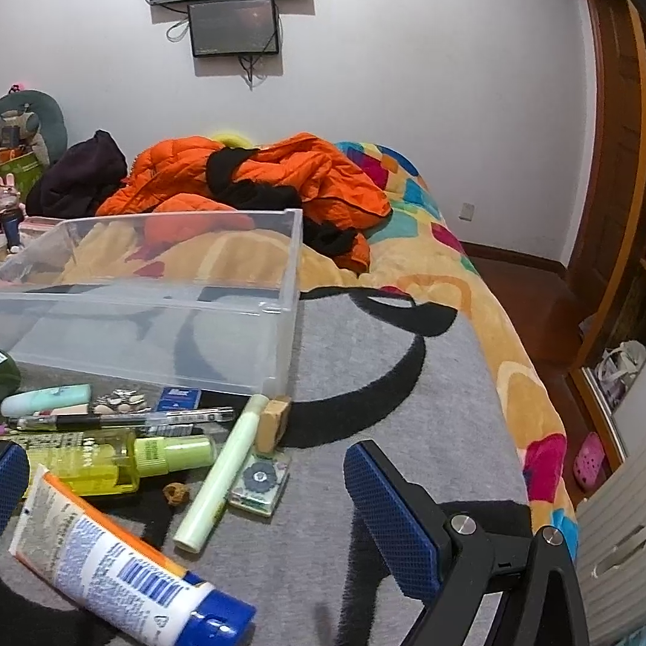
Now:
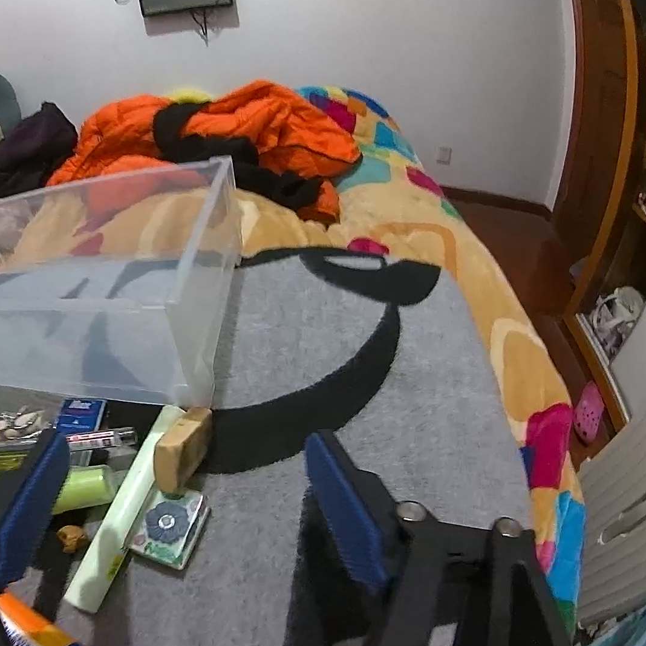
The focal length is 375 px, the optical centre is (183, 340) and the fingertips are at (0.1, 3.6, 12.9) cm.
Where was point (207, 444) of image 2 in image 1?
[285, 425]
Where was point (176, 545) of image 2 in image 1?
[268, 494]
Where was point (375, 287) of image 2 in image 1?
[407, 321]
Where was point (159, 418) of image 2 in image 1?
[249, 403]
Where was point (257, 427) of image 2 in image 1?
[320, 417]
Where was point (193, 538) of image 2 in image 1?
[279, 492]
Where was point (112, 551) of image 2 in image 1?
[217, 500]
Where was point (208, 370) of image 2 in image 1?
[285, 372]
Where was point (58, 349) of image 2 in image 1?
[151, 349]
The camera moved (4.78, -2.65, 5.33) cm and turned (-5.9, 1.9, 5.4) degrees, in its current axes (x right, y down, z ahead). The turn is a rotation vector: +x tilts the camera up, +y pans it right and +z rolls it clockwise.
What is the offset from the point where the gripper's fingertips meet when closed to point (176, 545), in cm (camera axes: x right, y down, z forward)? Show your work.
Match in image 1: (268, 494)
Lens distortion: too large to triangulate
Depth ≈ 13.7 cm
Right of the camera ≈ -0.3 cm
Down from the camera ≈ 8.4 cm
From the fingertips = (right, down, depth) - fingertips = (-0.3, 8.4, 13.7) - (0.1, 3.6, 12.9) = (-0.4, 4.8, 0.8) cm
Would the fingertips close on that exact spot? no
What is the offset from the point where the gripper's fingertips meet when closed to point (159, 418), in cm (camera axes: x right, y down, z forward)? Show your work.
Match in image 1: (249, 403)
Lens distortion: small
With the camera's turn undone = (249, 403) rotated by (5.9, -1.9, -5.4) degrees = (239, 358)
Parallax in x = 239 - 159 = 80 px
Pixels from centre = 239 - 183 = 56 px
Depth = (focal length · move right - pixels from centre · move ahead) / parallax = (375 · 4.78 - 56 · 5.33) / 80 = (1792.5 - 298.48) / 80 = 1494.02 / 80 = 18.7 cm
Right of the camera = (x - centre x) · depth / focal length = (159 - 183) · 18.7 / 375 = -1.2 cm
Down from the camera = (y - centre y) · depth / focal length = (418 - 340) · 18.7 / 375 = 3.9 cm
From the fingertips = (right, down, depth) - fingertips = (-1.2, 3.9, 18.7) - (0.1, 3.6, 12.9) = (-1.3, 0.3, 5.8) cm
Would the fingertips close on that exact spot? no
